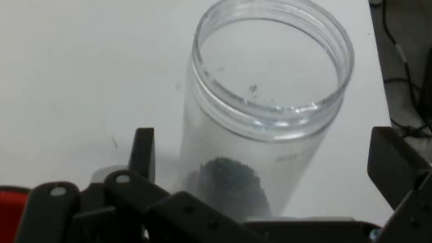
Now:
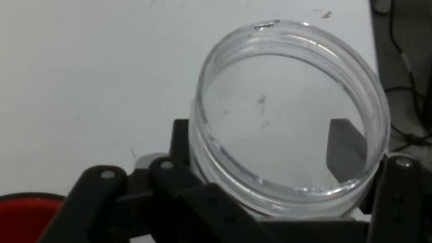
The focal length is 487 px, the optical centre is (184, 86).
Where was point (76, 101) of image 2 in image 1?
[51, 89]
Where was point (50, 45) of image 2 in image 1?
[22, 30]
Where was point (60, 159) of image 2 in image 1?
[33, 151]
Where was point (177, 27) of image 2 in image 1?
[160, 8]
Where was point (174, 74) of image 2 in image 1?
[159, 58]
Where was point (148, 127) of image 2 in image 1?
[131, 114]
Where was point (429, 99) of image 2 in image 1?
[425, 90]
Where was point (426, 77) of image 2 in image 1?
[422, 68]
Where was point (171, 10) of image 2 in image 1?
out of view
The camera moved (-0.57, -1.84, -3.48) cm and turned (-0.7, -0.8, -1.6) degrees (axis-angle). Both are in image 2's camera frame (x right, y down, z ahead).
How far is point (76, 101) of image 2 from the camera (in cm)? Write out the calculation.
In image 1: (51, 89)
Lens distortion: small
With the camera's turn undone = (51, 89) rotated by (0.7, 0.8, 1.6) degrees = (58, 79)
Shift in y = 79 - 101 = -22 px
Pixels from centre = 79 - 86 = -7 px
Depth = (focal length * move down - pixels from centre * move ahead) / shift = (487 * (-1.84) - (-7) * (-3.48)) / (-22) = (-896.08 - 24.36) / (-22) = -920.44 / (-22) = 41.8 cm
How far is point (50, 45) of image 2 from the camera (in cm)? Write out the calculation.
In image 1: (22, 30)
Lens distortion: small
With the camera's turn undone = (22, 30) rotated by (0.7, 0.8, 1.6) degrees = (31, 20)
Shift in y = 20 - 45 = -25 px
Pixels from centre = 20 - 86 = -66 px
Depth = (focal length * move down - pixels from centre * move ahead) / shift = (487 * (-1.84) - (-66) * (-3.48)) / (-25) = (-896.08 - 229.68) / (-25) = -1125.76 / (-25) = 45.0 cm
